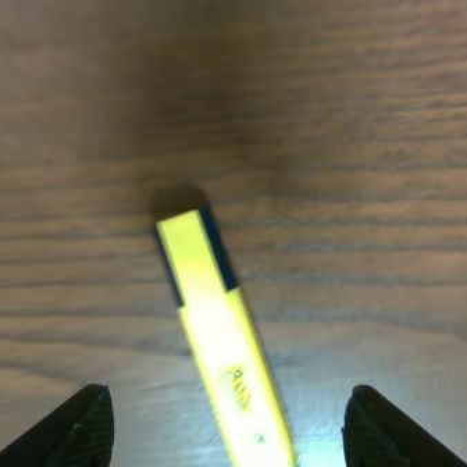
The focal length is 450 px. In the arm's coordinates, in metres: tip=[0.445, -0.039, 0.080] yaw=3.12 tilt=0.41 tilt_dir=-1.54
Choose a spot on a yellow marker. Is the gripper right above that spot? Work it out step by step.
Yellow marker: at (213, 312)
Going straight down, the gripper lands at: (227, 331)
Gap right in the picture ≈ -0.005 m
Gap up in the picture ≈ 0.007 m
Picture right, in the arm's axes = (cos(yaw), sin(yaw)) = (cos(3.12), sin(3.12)) = (-1.000, 0.022)
Picture up, in the arm's axes = (-sin(yaw), cos(yaw)) = (-0.022, -1.000)
Move = gap right × picture right + gap up × picture up = -0.005 × (-1.000, 0.022) + 0.007 × (-0.022, -1.000) = (0.005, -0.007) m
New position = tip + move = (0.445, -0.039) + (0.005, -0.007) = (0.450, -0.046) m
Distance to move = √(0.005² + (-0.007)²) = 0.009 m
Lined up (within 0.02 m)? 0.009 < 0.02, so yes
